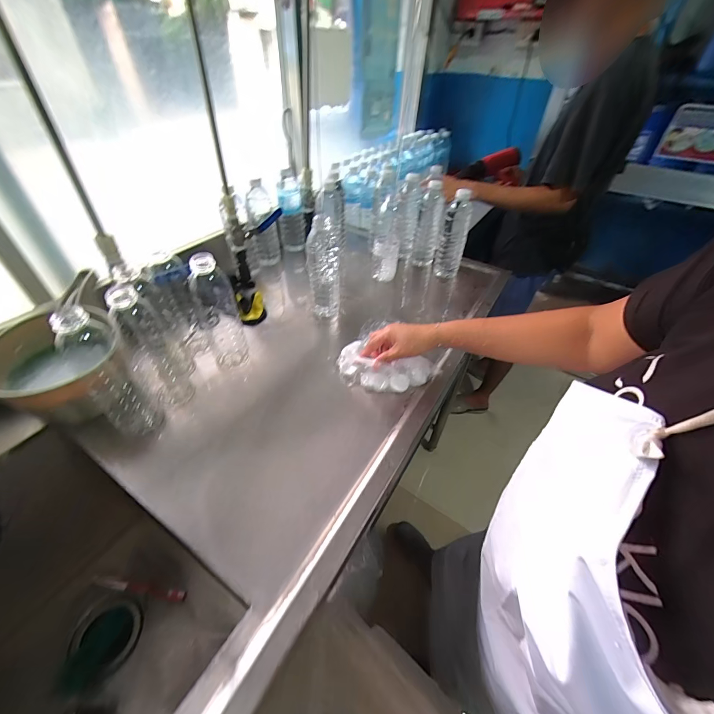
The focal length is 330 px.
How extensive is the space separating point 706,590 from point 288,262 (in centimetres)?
93.6

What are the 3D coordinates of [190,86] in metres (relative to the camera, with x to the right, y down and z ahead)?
(-0.377, -0.613, 0.749)

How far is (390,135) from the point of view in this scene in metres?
1.27

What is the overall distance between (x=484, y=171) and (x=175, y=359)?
123.5 cm

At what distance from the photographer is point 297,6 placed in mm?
776

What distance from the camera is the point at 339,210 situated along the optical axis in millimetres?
803

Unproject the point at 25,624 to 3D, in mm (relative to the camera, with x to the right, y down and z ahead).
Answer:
(-632, 509, 630)

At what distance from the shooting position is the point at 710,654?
0.492ft

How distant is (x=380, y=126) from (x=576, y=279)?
1898mm

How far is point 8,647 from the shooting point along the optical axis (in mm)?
607

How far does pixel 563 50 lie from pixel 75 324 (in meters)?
1.32

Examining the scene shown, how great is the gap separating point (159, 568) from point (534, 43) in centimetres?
198.5

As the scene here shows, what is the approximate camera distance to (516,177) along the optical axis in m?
1.22

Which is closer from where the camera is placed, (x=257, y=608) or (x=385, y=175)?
(x=257, y=608)

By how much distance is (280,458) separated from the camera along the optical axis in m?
0.48

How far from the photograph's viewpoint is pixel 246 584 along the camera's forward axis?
37.8 centimetres

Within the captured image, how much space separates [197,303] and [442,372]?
0.47 meters

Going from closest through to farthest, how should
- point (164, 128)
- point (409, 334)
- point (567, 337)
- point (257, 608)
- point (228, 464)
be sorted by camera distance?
point (257, 608)
point (567, 337)
point (228, 464)
point (409, 334)
point (164, 128)

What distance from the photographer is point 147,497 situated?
17.01 inches

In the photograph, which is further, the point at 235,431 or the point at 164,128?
the point at 164,128

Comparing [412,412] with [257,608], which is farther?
[412,412]

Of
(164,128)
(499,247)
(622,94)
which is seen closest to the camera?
(622,94)

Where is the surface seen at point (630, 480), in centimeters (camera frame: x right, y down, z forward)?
(16.0, 7.2, 19.3)
